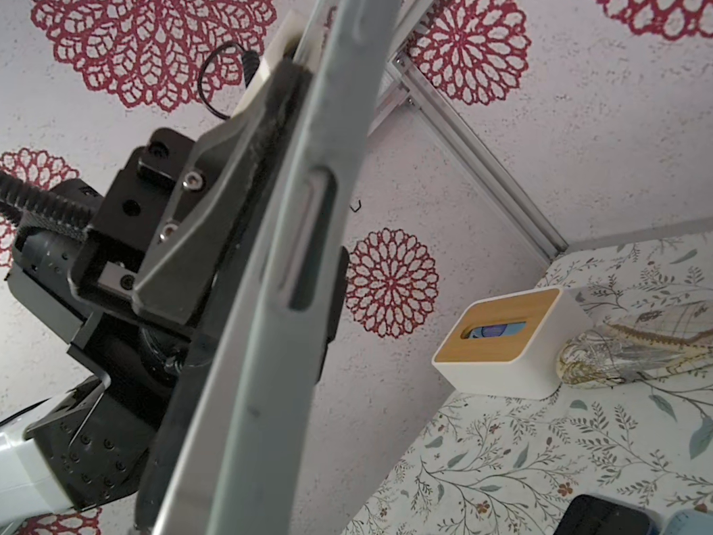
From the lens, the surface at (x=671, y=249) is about 60.6 cm away.
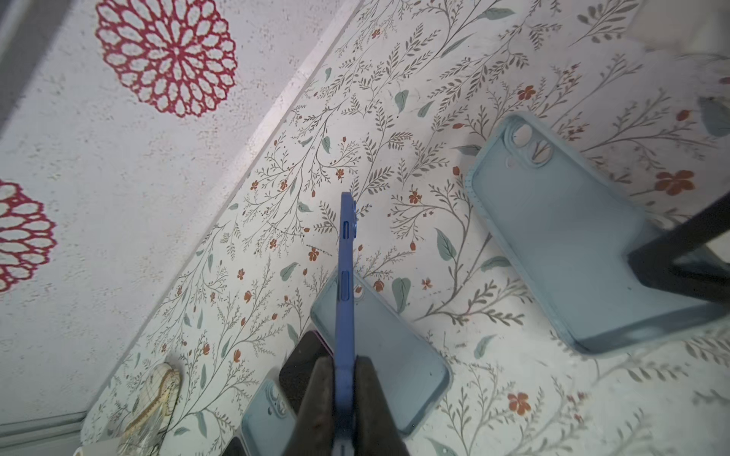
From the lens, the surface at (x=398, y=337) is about 24.3 cm away.
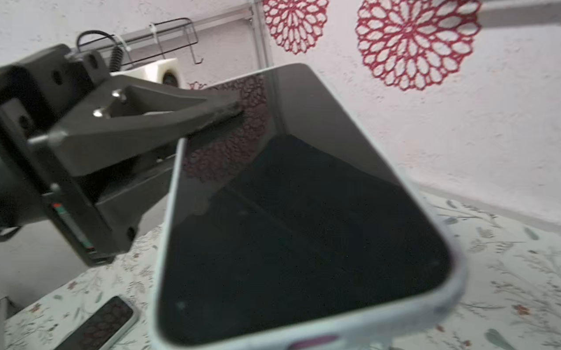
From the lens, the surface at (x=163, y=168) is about 13.4 cm away.
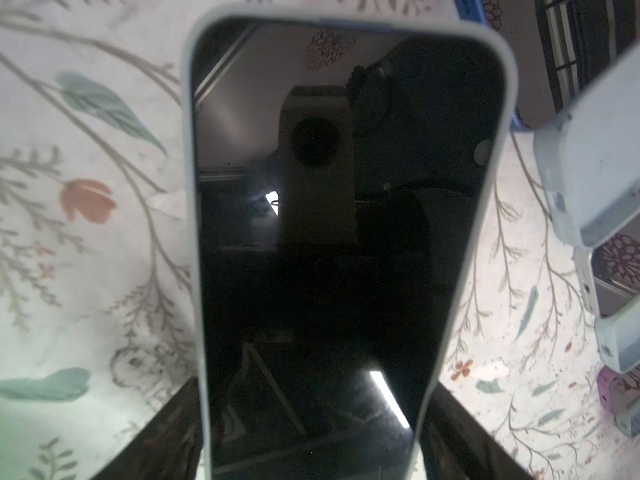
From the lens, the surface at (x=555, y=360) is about 18.4 cm away.
